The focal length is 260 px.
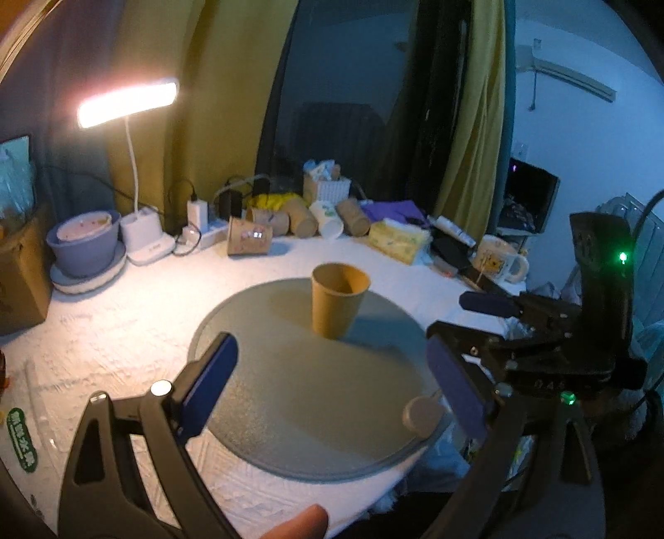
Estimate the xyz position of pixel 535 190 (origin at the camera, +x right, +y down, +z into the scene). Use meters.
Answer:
(1.468, -0.558, 1.289)

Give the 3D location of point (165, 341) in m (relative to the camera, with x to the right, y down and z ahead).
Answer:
(-0.201, 0.090, 0.255)

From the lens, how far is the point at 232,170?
1.695 feet

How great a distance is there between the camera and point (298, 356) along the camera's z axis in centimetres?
28.1

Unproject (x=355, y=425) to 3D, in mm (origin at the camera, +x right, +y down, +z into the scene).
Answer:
(25, 153, 211)

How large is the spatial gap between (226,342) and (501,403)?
0.362ft

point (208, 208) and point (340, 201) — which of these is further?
point (340, 201)

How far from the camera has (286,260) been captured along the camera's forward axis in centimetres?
47.4

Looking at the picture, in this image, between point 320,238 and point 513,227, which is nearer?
point 320,238

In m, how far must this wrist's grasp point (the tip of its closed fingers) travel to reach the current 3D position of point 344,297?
0.14

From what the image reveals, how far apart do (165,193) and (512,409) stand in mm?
574

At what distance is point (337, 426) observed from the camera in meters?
0.21

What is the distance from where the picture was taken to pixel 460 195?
1.05m

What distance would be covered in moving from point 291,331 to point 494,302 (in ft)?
0.78

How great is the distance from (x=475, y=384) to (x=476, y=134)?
125.1 centimetres

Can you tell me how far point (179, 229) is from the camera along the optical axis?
475 millimetres

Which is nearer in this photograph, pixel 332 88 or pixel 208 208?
pixel 208 208

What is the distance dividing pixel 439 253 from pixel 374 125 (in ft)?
2.28

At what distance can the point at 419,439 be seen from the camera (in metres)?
0.20

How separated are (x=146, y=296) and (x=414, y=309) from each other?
0.42 metres

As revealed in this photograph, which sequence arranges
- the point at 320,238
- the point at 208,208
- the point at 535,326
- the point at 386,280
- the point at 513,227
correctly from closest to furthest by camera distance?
the point at 535,326 → the point at 386,280 → the point at 208,208 → the point at 320,238 → the point at 513,227

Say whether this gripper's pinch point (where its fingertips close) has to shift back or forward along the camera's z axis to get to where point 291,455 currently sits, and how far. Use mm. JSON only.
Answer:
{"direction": "forward", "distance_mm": 45}

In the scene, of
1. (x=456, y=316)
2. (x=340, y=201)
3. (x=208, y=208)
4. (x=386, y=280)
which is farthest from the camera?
(x=340, y=201)

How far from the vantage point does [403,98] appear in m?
1.03

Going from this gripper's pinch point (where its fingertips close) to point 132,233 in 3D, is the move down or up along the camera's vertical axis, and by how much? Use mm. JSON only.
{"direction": "up", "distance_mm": 102}

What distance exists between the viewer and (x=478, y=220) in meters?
1.08

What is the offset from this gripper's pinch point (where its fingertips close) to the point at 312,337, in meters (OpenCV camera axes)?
(-0.020, 0.052, 0.181)
